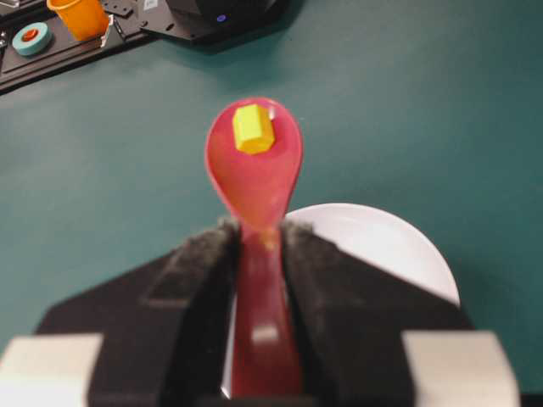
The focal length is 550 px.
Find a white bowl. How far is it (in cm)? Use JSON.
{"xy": [382, 246], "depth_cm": 36.6}
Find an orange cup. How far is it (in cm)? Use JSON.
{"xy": [79, 17], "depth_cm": 65.6}
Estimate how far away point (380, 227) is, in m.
0.359
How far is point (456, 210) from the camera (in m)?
0.416
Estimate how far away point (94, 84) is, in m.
0.632
